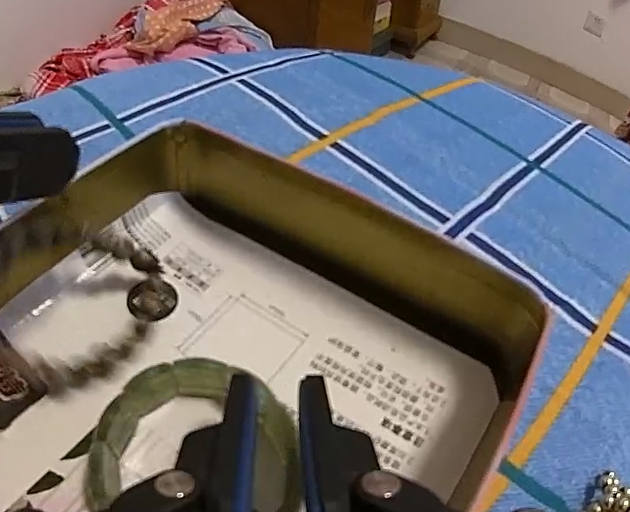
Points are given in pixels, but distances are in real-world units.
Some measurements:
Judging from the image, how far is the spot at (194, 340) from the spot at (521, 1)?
about 2.131 metres
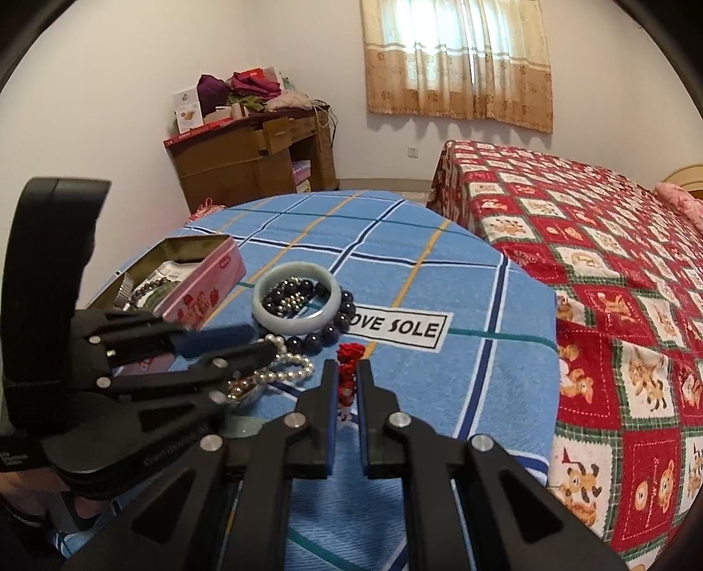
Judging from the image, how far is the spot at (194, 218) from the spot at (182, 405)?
about 1.286 metres
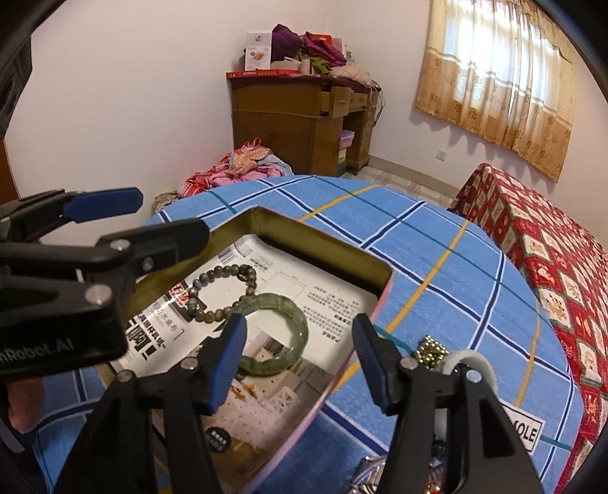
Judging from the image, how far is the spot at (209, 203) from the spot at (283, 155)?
about 1.021 metres
